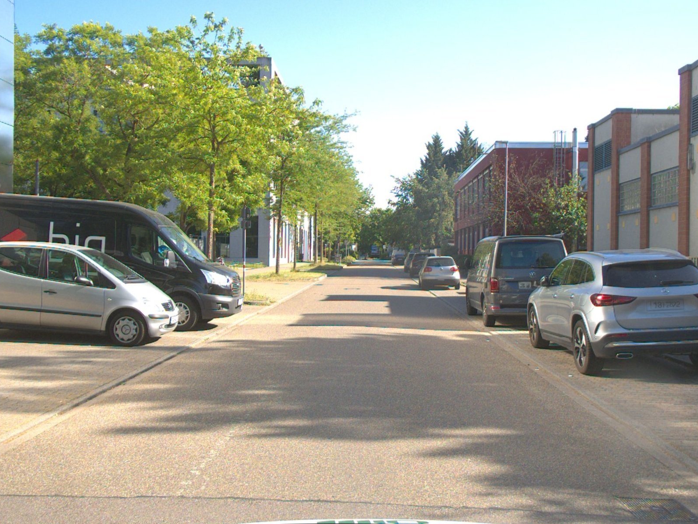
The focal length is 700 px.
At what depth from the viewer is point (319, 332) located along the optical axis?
1362 cm

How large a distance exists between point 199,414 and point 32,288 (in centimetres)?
637

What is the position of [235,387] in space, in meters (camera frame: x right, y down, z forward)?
(-1.30, 1.37, 8.05)

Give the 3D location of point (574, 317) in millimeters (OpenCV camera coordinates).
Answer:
(3234, 760, 10165)

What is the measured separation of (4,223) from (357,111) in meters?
50.8

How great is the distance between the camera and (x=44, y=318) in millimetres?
11651

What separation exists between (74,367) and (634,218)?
755 inches

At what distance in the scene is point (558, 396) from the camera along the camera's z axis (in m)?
8.04

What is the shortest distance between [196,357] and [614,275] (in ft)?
19.6

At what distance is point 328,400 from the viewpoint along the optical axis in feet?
24.4

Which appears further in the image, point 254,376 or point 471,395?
point 254,376

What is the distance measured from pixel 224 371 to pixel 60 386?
202 cm

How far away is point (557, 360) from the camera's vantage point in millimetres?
10685

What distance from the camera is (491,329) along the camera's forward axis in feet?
49.0

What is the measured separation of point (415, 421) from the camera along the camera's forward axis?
652 cm

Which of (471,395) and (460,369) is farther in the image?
(460,369)

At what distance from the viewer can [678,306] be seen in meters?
9.01

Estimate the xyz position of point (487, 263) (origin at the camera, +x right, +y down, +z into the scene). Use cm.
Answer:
(320, 4, 1633)

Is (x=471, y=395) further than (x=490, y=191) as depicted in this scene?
No

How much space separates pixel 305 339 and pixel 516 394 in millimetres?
5219

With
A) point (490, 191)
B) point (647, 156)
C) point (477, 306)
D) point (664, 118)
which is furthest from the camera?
point (490, 191)

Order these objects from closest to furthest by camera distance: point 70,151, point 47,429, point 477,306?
point 47,429
point 477,306
point 70,151

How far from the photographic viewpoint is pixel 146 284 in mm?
12102
